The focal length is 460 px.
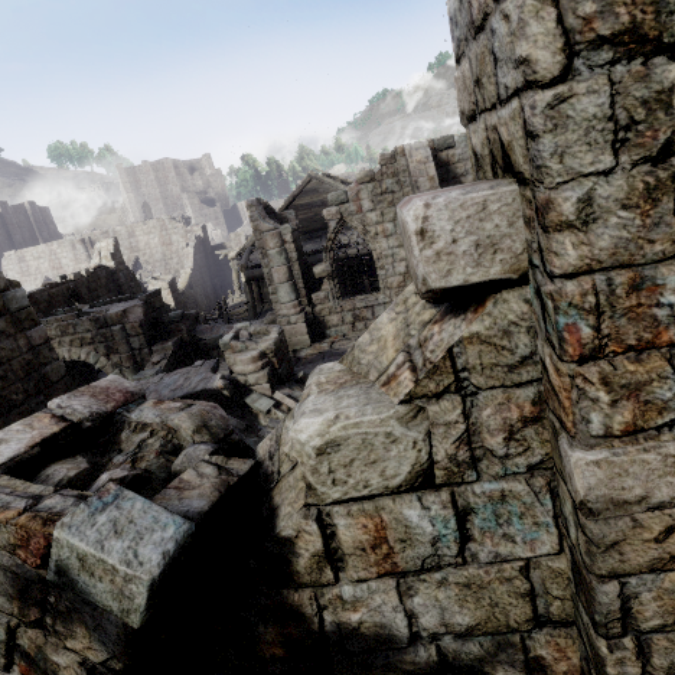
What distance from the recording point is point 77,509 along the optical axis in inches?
81.4

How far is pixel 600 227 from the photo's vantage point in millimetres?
1520

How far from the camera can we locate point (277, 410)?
11.3 metres

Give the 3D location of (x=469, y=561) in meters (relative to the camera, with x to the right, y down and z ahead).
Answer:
(0.68, 1.14, 2.45)

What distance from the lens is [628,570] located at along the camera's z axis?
197 cm

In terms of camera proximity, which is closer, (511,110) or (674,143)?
(674,143)

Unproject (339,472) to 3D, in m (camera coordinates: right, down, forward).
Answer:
(0.02, 0.64, 2.30)

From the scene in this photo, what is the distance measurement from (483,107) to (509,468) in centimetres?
172

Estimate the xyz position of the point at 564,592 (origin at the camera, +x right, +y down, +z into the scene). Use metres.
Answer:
(1.18, 1.31, 2.46)

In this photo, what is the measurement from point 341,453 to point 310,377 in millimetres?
696

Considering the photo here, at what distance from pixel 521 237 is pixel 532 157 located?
1.28 feet

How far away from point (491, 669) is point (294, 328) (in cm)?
1413

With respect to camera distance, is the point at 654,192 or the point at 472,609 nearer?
the point at 654,192

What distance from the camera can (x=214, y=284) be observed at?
4119 cm

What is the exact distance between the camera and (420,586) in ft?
8.26

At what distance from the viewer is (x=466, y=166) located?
1483 cm

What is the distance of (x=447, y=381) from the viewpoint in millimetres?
2127

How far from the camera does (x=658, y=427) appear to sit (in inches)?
68.8

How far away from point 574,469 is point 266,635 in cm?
193

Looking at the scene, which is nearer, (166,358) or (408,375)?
(408,375)

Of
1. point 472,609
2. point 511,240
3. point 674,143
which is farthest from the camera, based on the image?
point 472,609

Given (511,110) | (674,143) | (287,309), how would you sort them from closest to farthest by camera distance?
1. (674,143)
2. (511,110)
3. (287,309)

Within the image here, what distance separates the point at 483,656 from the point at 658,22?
9.91 ft
